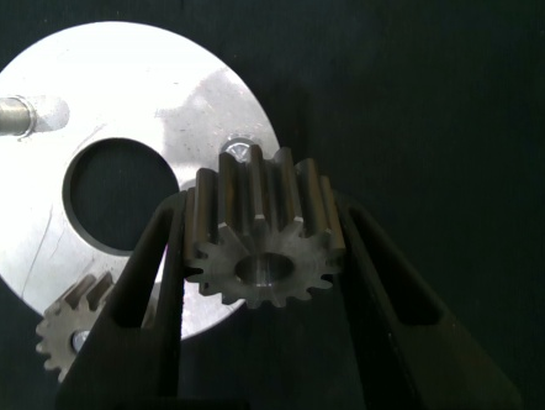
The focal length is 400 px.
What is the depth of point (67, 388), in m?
0.07
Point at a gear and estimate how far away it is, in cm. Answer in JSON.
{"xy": [265, 246], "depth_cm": 9.5}
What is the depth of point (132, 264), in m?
0.09
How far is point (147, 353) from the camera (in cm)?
7.1
